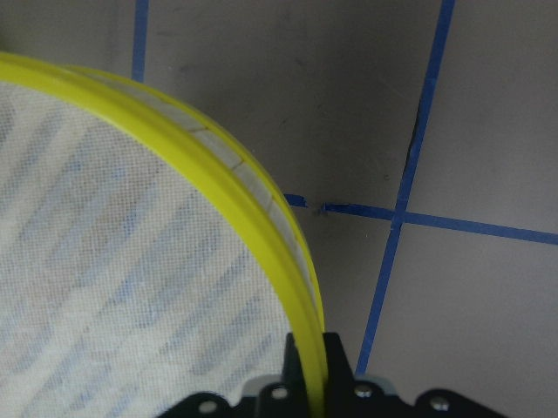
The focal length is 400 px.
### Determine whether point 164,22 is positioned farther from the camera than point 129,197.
yep

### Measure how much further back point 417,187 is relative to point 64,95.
24.8 cm

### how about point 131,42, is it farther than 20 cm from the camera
yep

